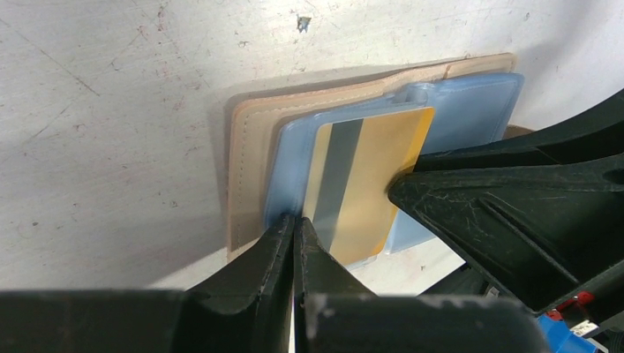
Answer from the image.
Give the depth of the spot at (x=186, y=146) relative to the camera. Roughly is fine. about 11 centimeters
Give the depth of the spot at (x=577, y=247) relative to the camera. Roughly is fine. about 15 centimeters
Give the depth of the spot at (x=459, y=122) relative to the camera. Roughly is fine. about 18 centimeters
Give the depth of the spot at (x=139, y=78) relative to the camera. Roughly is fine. about 10 centimeters
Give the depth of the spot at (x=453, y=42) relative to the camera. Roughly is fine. about 16 centimeters
